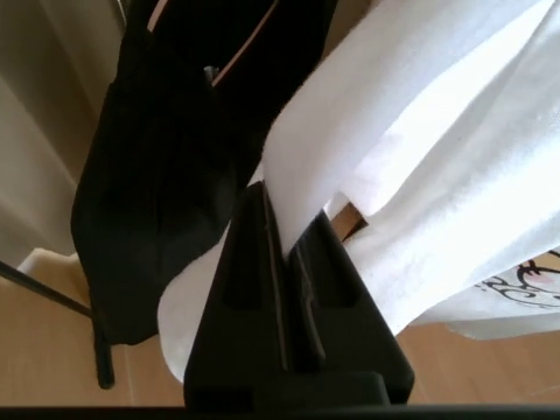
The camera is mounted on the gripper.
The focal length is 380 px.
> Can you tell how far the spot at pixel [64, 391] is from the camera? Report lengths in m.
1.048 meters
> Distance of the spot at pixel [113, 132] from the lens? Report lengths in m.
0.235 meters
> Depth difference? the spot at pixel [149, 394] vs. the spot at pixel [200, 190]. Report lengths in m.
0.745 meters
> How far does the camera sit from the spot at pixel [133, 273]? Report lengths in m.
0.316 meters
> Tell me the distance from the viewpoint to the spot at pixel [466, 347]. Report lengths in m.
1.199 meters
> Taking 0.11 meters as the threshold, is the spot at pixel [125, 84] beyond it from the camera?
Yep
